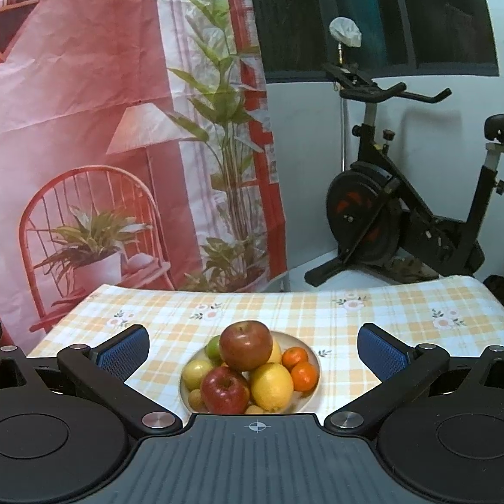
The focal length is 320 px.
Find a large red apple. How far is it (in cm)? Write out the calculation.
Position in the image: (246, 345)
Opposite edges: (219, 346), (272, 346)
Size in the image = 272 - 219 = 53 px
Actual size: about 6.3 cm
Depth = focal length * actual size / size in the image = 320 * 6.3 / 53 = 38.0 cm
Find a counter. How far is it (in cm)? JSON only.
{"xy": [397, 316], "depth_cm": 50.1}
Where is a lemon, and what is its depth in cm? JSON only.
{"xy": [271, 385], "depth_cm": 35.4}
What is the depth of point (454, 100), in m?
1.067
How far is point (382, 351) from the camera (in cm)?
10.4
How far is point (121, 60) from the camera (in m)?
0.683
